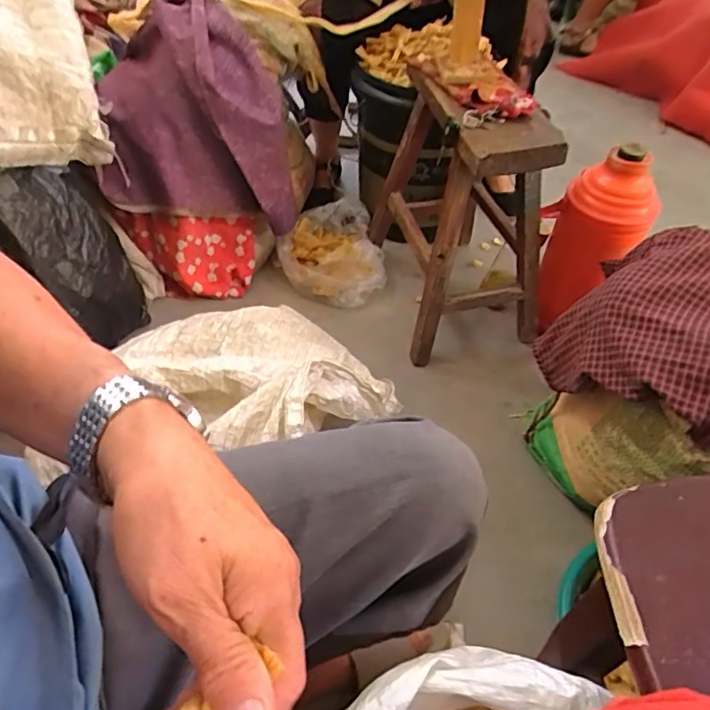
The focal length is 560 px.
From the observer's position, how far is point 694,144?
172.3 centimetres

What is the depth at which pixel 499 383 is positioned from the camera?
1.074 meters

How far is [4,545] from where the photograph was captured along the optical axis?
0.260m

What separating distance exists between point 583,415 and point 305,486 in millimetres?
583

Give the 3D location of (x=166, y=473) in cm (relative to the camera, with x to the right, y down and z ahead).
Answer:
(-7.9, 5.0, 23.6)

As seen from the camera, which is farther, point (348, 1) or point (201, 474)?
point (348, 1)

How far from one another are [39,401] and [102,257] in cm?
79.5

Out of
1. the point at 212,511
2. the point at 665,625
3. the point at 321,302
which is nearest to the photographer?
the point at 212,511

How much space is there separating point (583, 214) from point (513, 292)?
0.179 m

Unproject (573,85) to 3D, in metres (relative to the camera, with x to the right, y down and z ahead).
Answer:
(0.753, -0.928, 1.932)

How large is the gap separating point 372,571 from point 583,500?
0.567m

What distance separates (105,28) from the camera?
5.054 ft

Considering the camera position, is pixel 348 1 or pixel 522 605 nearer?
pixel 522 605

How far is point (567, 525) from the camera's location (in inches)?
33.16

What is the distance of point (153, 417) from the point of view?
0.839 feet

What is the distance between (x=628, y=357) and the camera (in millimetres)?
652

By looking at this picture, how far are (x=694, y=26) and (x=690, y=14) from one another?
4.5 centimetres

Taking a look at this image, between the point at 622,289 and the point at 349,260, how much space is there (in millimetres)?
608

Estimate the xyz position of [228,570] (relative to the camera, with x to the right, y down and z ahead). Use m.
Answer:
(-0.050, 0.085, 0.221)

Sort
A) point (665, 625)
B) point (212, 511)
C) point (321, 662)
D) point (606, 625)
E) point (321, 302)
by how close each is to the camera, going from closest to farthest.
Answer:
1. point (212, 511)
2. point (665, 625)
3. point (606, 625)
4. point (321, 662)
5. point (321, 302)

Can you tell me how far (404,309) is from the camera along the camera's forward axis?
3.910 feet

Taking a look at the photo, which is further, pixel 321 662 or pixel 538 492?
pixel 538 492

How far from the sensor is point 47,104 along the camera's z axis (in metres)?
0.744
